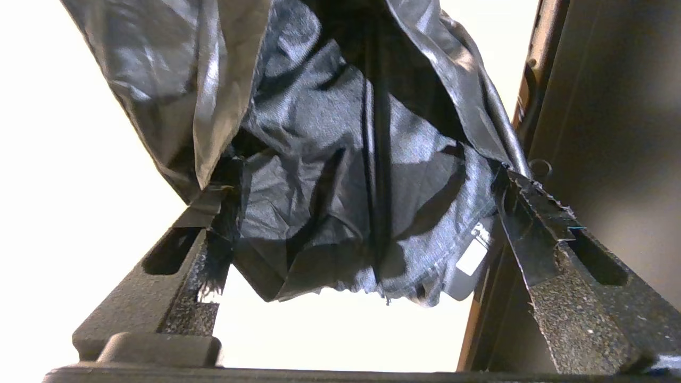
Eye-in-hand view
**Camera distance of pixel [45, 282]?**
27.7 centimeters from the camera.

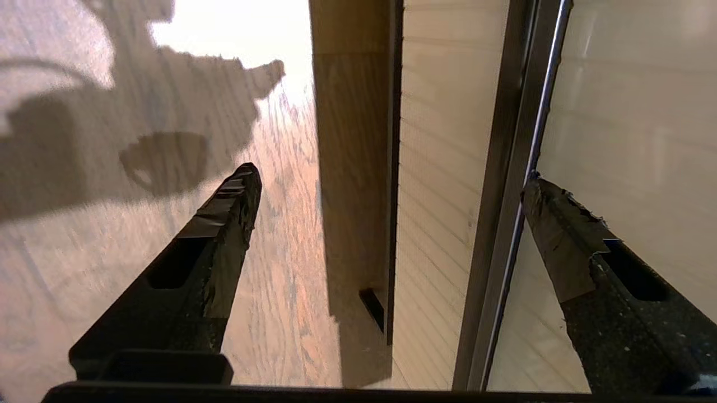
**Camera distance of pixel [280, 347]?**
54.4 centimeters from the camera.

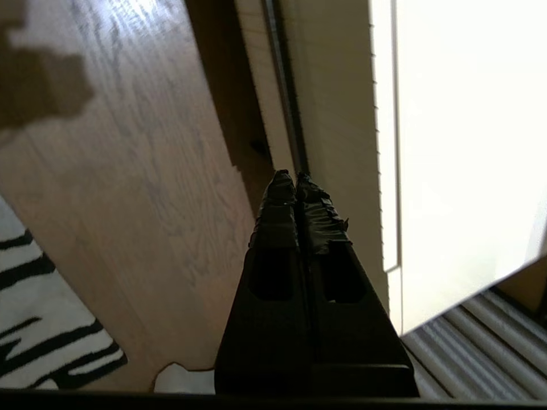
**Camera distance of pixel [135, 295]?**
80.0 centimeters from the camera.

